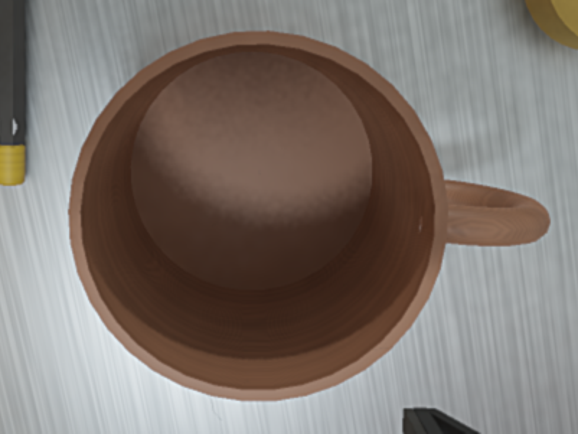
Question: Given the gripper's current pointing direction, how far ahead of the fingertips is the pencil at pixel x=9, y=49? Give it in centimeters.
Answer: 12.0 centimeters

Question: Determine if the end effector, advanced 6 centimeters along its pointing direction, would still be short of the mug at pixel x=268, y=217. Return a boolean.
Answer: true

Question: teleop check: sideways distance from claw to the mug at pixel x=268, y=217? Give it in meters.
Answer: right by 0.034 meters

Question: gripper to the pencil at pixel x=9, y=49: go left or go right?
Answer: left

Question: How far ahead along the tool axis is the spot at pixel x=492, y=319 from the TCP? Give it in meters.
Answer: 0.124 meters

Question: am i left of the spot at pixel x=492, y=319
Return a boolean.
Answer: true

